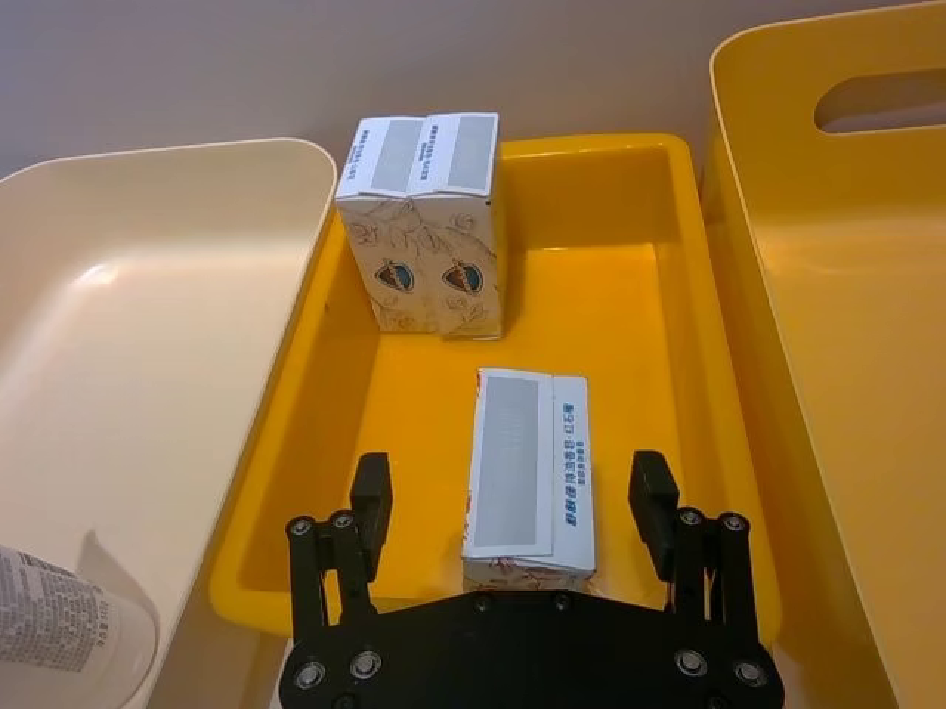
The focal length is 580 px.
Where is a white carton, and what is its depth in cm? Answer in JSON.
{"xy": [529, 501], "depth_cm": 15.8}
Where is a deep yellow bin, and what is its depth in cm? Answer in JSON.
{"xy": [612, 303], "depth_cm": 32.3}
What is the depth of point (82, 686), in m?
0.22
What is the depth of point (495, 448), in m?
0.17
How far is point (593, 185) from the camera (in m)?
0.31
